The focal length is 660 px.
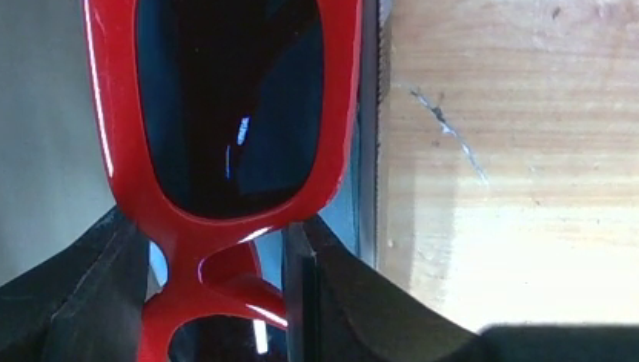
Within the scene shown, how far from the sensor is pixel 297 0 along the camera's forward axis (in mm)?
106

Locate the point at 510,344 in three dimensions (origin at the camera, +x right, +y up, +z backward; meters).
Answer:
(0.010, -0.008, -0.037)

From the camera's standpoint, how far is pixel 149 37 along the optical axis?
0.10 m

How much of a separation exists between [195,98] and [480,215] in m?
0.09

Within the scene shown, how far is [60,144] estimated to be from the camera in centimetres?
14.0

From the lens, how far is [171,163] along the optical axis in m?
0.12

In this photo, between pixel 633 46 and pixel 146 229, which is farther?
pixel 633 46

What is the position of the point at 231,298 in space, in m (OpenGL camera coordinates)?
(-0.018, -0.023, -0.131)

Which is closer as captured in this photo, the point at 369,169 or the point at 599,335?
the point at 599,335

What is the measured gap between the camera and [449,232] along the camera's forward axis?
0.17 m

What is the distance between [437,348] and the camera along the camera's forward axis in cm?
7.3

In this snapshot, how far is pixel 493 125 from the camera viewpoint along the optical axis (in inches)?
6.16

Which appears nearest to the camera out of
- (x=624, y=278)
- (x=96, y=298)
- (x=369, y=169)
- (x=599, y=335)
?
(x=599, y=335)

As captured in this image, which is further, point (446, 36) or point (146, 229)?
point (446, 36)

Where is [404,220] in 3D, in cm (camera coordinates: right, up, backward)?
(2.1, -1.0, -17.4)

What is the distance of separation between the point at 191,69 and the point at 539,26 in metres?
0.08

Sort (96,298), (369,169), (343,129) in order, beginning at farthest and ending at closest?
(369,169) > (343,129) > (96,298)

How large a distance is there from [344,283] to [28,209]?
2.86 inches

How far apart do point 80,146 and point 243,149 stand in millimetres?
50

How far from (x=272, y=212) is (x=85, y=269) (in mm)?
38

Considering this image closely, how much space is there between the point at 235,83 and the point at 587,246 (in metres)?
0.10

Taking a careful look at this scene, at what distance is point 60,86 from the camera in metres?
0.14

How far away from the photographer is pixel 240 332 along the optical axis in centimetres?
14.1
